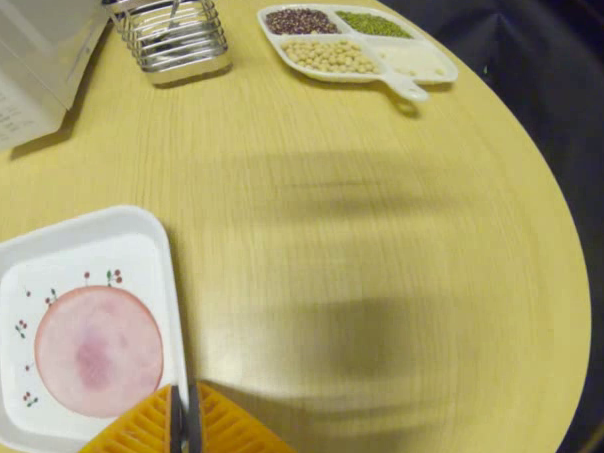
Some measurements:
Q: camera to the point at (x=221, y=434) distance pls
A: ~8.7 cm
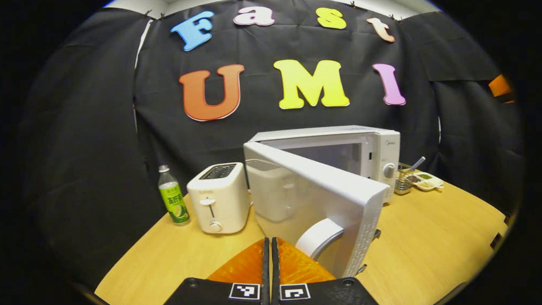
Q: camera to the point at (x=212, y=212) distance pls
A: ~35.0 cm
